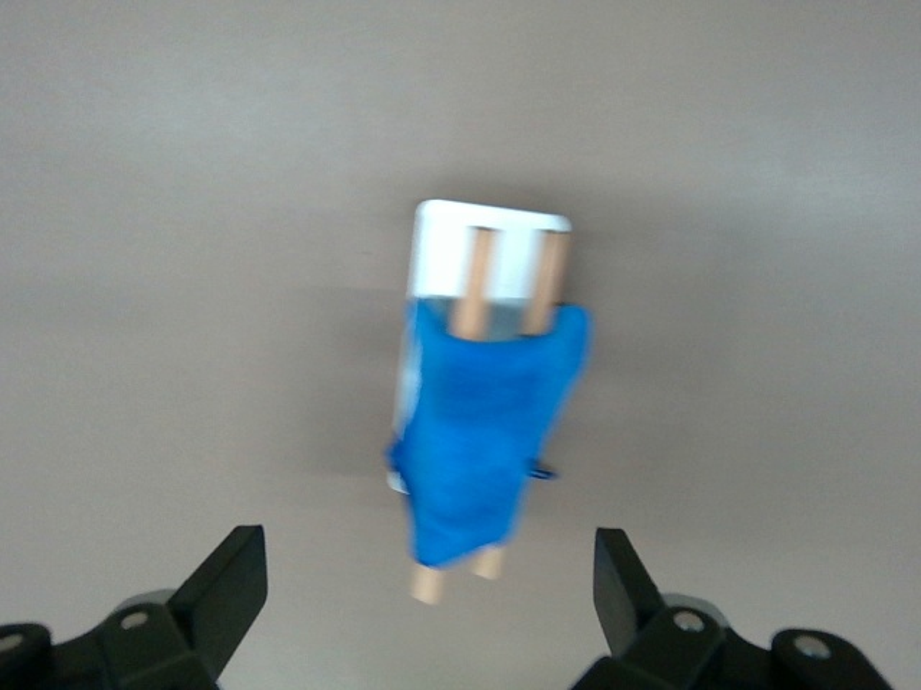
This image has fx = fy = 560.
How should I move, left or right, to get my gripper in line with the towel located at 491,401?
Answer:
right
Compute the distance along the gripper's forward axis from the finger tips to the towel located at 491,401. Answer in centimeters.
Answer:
15.9cm
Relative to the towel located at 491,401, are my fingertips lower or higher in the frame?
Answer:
lower
